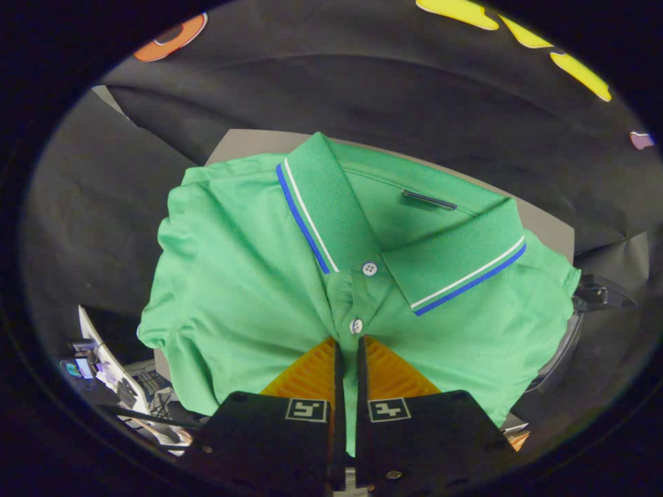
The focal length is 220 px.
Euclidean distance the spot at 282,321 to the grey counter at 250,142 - 20.9 cm
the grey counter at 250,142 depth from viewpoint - 20.8 cm
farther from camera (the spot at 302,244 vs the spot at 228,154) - The spot at 228,154
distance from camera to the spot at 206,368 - 14.6 cm
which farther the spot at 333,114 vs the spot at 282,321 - The spot at 333,114
